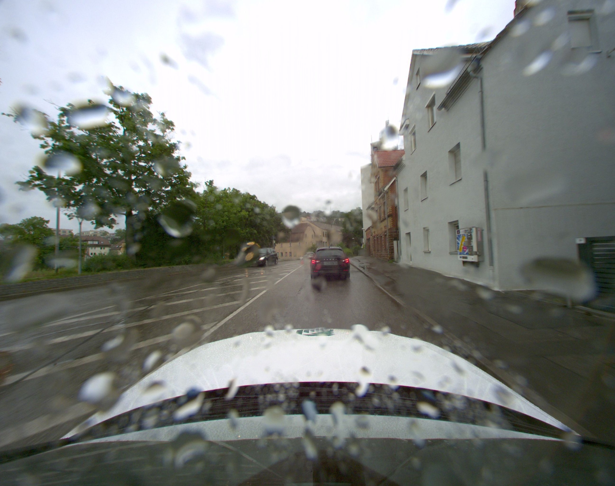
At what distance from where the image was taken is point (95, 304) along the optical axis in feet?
20.6

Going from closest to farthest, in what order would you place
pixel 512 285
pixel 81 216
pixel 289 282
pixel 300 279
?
1. pixel 512 285
2. pixel 289 282
3. pixel 300 279
4. pixel 81 216

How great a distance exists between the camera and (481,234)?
22.6 feet

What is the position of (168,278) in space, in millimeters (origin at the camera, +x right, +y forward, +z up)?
(-7494, 12042, -1873)

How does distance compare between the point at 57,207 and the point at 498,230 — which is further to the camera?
the point at 57,207

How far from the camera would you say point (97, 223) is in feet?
47.2

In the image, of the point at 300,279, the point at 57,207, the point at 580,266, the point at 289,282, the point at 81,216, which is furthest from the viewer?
the point at 57,207

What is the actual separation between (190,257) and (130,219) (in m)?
4.08

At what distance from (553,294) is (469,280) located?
1894mm

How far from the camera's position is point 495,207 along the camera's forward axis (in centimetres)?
644

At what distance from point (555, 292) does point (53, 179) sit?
21.9 m

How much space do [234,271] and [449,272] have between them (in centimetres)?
1224

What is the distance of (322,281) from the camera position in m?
9.38

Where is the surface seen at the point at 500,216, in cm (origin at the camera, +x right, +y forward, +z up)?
(523, 639, 69)

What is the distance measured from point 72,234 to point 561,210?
76.9 meters

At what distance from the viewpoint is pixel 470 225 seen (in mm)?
7505

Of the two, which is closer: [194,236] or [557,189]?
[557,189]

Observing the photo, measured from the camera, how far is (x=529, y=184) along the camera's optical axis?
640cm

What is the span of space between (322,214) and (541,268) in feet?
129

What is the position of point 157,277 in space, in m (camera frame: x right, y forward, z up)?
(-8.00, 11.96, -1.85)

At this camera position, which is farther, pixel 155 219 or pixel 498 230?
pixel 155 219

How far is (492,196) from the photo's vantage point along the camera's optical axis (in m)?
6.49

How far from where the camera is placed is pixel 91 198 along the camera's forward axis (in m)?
12.8
